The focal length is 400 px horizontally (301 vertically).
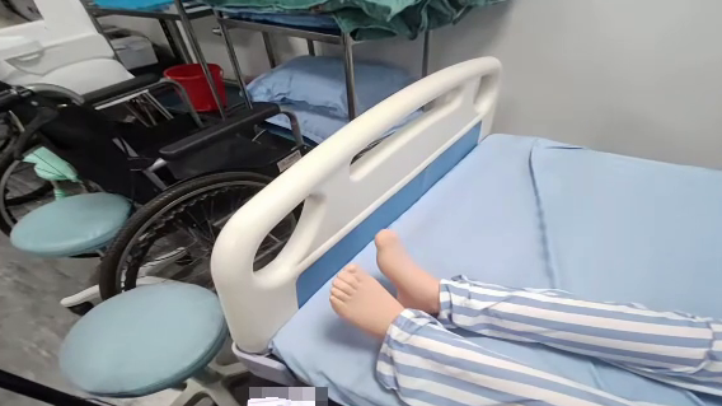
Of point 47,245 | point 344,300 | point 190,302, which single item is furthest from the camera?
point 47,245

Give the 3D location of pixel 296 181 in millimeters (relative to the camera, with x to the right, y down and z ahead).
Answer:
(-75, -30, 470)

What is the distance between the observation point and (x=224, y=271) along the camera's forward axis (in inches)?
16.95

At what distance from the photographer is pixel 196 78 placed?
1811 millimetres

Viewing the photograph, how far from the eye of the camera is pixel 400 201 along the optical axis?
73.9 cm

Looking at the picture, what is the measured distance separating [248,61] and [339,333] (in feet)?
5.902

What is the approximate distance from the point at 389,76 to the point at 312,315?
1286 millimetres

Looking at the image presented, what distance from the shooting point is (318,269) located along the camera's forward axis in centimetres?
57.5

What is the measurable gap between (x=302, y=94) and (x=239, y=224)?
46.03 inches

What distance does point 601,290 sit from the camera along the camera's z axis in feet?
2.000

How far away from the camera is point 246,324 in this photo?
48.5cm

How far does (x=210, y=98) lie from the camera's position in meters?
1.790

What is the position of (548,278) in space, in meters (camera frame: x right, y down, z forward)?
(0.309, 0.163, 0.633)

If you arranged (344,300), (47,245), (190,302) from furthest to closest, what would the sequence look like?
1. (47,245)
2. (190,302)
3. (344,300)

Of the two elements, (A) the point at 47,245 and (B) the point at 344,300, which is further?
(A) the point at 47,245

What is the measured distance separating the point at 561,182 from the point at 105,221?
1.076m

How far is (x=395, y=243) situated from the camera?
1.668 feet

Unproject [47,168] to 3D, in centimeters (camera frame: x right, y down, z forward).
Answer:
(-99.9, -14.1, 129.6)

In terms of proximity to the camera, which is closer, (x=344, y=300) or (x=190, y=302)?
(x=344, y=300)

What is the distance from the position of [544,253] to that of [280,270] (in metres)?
0.462

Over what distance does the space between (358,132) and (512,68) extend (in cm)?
114.1

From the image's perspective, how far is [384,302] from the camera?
46.9 cm
